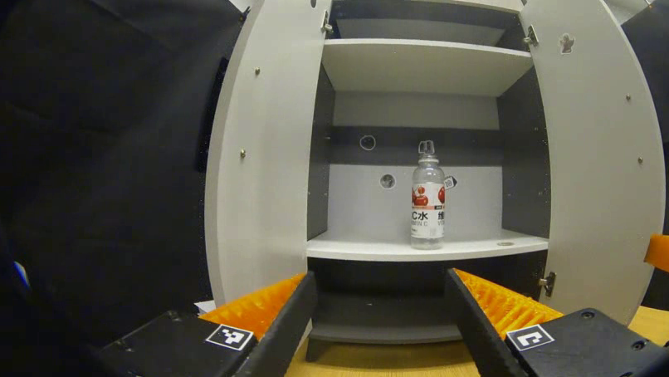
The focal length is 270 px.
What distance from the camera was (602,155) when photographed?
22.7 cm

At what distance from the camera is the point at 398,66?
0.518 m

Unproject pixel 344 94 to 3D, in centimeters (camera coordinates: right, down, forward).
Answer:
(2.0, -28.8, 67.7)

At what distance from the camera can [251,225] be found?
9.89 inches

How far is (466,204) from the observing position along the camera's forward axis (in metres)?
0.636

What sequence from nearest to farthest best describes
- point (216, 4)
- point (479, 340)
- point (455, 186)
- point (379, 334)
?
point (479, 340) → point (379, 334) → point (455, 186) → point (216, 4)

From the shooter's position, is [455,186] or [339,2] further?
[455,186]

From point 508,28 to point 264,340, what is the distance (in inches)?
30.59

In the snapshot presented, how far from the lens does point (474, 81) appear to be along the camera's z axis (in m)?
0.534

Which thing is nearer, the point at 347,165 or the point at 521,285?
the point at 521,285

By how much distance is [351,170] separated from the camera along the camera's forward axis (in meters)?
0.682

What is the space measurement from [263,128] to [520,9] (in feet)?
2.126

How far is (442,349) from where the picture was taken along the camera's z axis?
47.8 cm

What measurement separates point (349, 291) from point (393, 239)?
0.226 m

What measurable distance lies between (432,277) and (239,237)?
0.579 meters

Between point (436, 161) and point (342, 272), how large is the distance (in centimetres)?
42.1

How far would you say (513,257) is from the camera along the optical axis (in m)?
0.507

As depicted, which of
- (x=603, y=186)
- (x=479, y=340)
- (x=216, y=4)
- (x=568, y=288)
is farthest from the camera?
(x=216, y=4)

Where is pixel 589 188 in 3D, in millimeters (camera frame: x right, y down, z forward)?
(375, 16, 260)

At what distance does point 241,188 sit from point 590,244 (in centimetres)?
46.9

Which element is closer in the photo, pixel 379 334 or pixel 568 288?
pixel 568 288

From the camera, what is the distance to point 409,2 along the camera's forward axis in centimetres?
44.7

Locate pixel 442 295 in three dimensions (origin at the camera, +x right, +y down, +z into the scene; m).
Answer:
(0.266, 0.329, 0.606)
